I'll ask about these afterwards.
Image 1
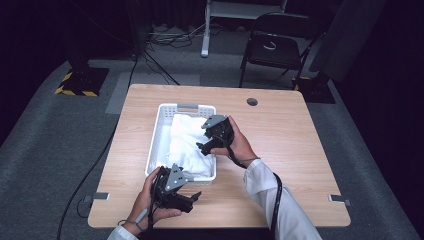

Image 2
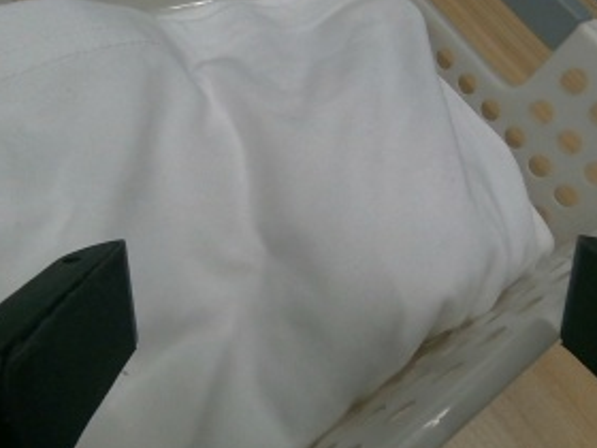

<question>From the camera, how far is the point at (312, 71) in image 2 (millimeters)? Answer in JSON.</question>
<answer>{"result_mm": 156}</answer>
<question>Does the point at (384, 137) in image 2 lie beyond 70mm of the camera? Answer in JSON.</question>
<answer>{"result": true}</answer>
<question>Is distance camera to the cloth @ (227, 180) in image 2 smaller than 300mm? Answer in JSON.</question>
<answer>{"result": true}</answer>
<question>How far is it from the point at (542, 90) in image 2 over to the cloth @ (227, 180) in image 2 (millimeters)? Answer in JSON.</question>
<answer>{"result_mm": 118}</answer>
